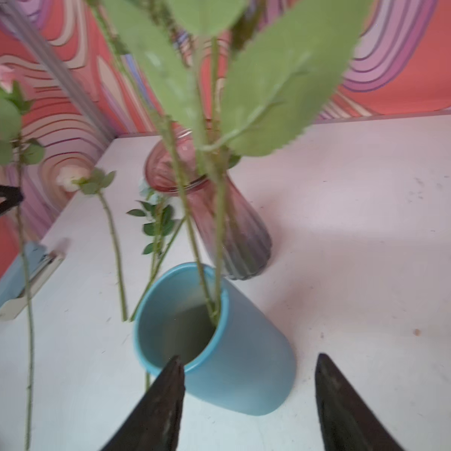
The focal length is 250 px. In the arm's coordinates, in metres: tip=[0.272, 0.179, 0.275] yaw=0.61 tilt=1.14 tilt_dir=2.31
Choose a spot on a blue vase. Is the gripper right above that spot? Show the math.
Blue vase: at (240, 371)
Going straight down, the gripper lands at: (308, 414)
Gap right in the image ≈ -0.034 m
Gap up in the image ≈ 0.016 m
Image right, in the arm's axes = (cos(yaw), sin(yaw)) = (cos(0.61), sin(0.61)) = (0.820, 0.573)
Image up, in the arm's axes = (-sin(yaw), cos(yaw)) = (-0.573, 0.820)
Move = gap right * image right + gap up * image up = -0.034 * (0.820, 0.573) + 0.016 * (-0.573, 0.820) = (-0.037, -0.006) m
Goal = tip + move = (0.272, 0.179) + (-0.037, -0.006) = (0.235, 0.173) m
Length of the move = sqrt((-0.037)^2 + (-0.006)^2) = 0.037 m
Lined up (within 0.02 m)? 0.037 >= 0.02, so no
